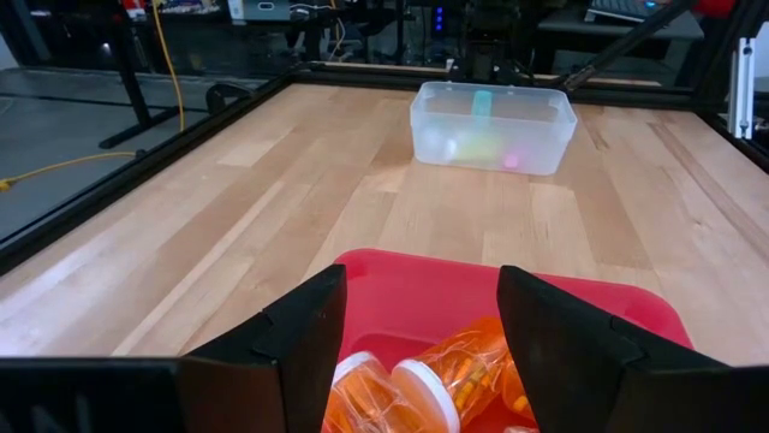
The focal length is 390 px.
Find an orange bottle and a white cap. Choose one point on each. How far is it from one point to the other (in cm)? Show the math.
Orange bottle: pixel (369, 408), depth ~ 18.0 cm
White cap: pixel (417, 380), depth ~ 18.6 cm
Difference across the image ~ 2.5 cm
Depth difference = 18.6 - 18.0 = 0.6 cm
Total distance = sqrt(difference across the image**2 + depth difference**2) = sqrt(2.5**2 + 0.6**2) = 2.6 cm
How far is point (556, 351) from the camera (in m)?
0.074
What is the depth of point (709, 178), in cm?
45.2
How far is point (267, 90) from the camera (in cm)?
68.3
